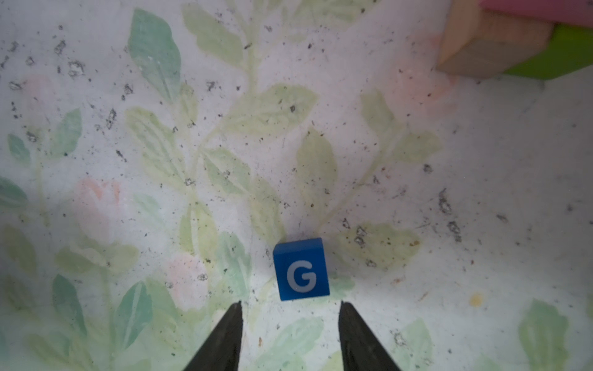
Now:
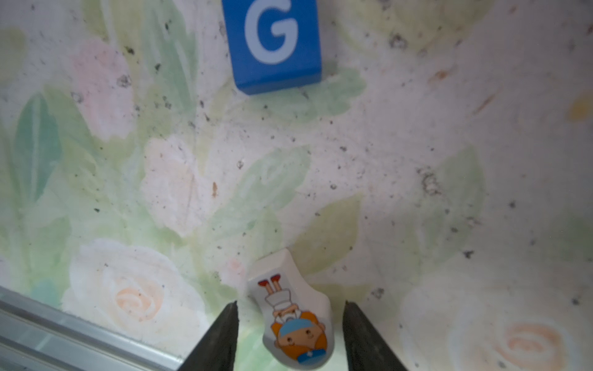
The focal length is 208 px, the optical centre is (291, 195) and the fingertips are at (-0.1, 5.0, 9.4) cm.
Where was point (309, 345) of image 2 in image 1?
out of view
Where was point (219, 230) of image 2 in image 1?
[263, 367]
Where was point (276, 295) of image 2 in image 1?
out of view
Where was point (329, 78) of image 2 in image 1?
[332, 280]
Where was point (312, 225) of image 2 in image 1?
[326, 364]
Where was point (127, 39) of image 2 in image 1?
[207, 254]
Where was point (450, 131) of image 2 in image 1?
[406, 310]
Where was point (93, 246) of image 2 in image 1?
out of view
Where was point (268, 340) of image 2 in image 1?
out of view
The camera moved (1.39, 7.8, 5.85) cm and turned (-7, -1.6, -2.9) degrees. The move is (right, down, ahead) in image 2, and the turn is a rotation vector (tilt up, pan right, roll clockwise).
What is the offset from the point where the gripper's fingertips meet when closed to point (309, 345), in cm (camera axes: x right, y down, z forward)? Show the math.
In image 1: out of view, so can't triangulate
Depth by eye ≈ 8.8 cm
Right of the camera ≈ 0.8 cm
Down from the camera ≈ 5.9 cm
Offset = (right, down, depth) − fingertips = (0.8, 5.9, 8.8) − (-0.1, 5.0, 9.4) = (0.9, 0.9, -0.6) cm
Is that point where the fingertips would close? yes
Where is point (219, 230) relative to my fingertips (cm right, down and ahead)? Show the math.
In image 1: (263, 367)
Lens distortion: small, but non-square pixels can throw off triangulation
Depth by eye ≈ 10.1 cm
Right of the camera ≈ -3.5 cm
Down from the camera ≈ 1.5 cm
Offset = (right, down, depth) − fingertips = (-3.5, 1.5, 10.1) − (-0.1, 5.0, 9.4) = (-3.4, -3.5, 0.7) cm
Is that point where the fingertips would close? no
